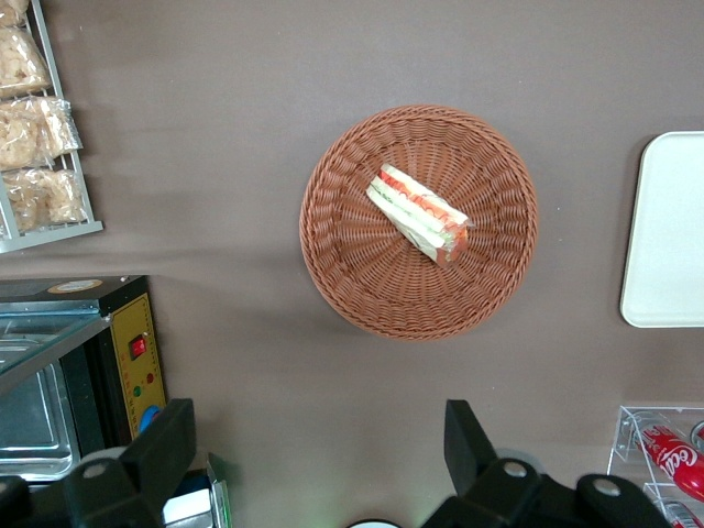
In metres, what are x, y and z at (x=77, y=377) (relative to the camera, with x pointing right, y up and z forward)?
(-0.335, -0.130, 0.511)

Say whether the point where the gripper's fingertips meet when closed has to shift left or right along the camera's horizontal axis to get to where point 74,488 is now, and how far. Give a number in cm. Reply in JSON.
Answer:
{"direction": "left", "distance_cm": 5.2}

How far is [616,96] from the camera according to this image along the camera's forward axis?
0.544 meters

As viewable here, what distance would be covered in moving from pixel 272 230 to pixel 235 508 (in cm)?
46.8

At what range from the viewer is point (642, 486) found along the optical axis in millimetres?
670

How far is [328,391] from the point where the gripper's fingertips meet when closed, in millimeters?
503

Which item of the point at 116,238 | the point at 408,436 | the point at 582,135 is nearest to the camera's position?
the point at 582,135

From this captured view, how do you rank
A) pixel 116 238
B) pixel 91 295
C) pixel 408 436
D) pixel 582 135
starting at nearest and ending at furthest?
pixel 91 295
pixel 582 135
pixel 116 238
pixel 408 436

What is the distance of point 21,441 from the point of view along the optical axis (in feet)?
1.876

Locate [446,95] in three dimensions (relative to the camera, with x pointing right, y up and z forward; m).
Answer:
(0.117, 0.225, 0.549)

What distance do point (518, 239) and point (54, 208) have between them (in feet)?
1.980

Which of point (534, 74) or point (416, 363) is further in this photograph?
point (416, 363)

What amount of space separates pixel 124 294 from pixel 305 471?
0.386m

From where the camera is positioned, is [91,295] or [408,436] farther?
[408,436]

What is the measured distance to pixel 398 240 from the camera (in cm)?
58.3

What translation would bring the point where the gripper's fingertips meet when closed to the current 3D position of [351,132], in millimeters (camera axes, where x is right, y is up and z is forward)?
(8, 215, 342)

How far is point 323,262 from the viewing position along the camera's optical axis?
0.556 m

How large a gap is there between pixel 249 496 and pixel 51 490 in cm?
67.5

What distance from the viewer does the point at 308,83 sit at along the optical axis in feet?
1.801

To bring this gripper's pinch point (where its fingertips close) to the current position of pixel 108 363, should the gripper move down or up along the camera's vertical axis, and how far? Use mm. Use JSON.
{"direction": "down", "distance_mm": 62}

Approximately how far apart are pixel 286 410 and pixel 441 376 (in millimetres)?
243

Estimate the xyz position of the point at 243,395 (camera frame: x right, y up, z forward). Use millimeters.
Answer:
(-171, -193, 652)

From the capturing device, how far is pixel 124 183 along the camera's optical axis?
0.583m

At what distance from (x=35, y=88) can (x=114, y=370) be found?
1.213ft

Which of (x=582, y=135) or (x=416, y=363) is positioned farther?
(x=416, y=363)

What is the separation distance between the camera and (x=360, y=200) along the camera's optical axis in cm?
57.0

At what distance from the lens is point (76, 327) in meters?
0.469
